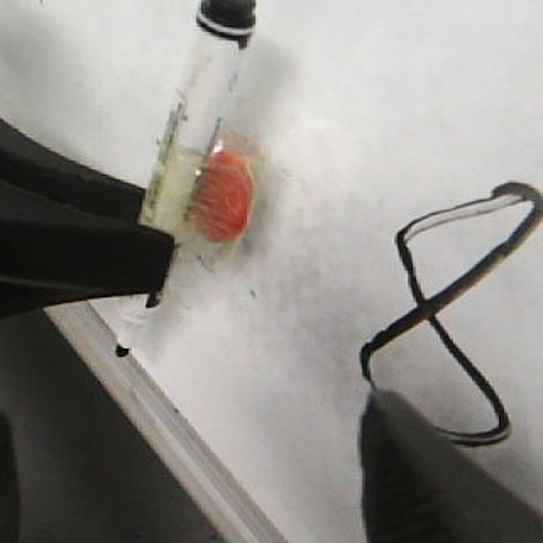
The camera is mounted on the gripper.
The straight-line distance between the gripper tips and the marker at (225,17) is 12.8 cm.
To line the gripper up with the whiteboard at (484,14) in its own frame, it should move 7.6 cm right and 4.9 cm up.
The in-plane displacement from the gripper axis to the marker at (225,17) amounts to 1.3 cm right and 4.8 cm up.
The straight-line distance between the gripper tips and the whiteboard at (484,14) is 14.5 cm.
